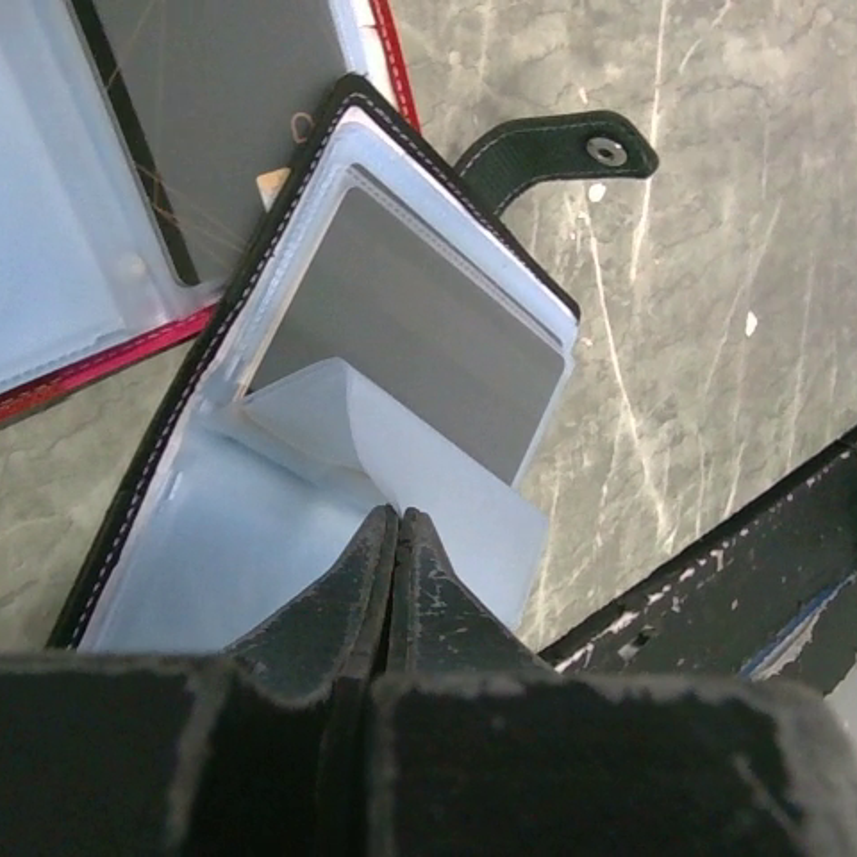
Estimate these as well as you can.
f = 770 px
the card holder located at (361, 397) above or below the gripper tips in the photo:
above
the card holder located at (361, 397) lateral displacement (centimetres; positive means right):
-1
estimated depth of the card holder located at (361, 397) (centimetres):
16
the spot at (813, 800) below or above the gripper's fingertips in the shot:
below
